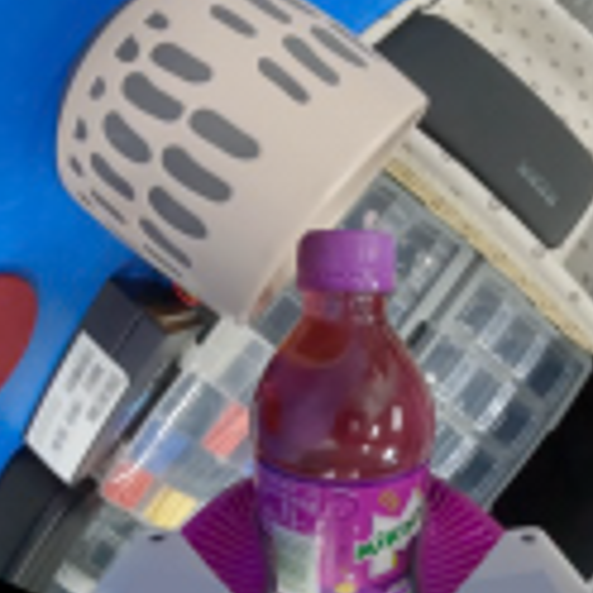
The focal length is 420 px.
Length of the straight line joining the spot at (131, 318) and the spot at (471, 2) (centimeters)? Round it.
About 45cm

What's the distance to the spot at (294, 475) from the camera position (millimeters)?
About 100mm

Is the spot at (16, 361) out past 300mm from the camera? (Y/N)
N

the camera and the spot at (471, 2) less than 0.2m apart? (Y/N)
N

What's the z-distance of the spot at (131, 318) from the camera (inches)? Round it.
About 9in

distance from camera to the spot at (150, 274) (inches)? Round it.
About 11in

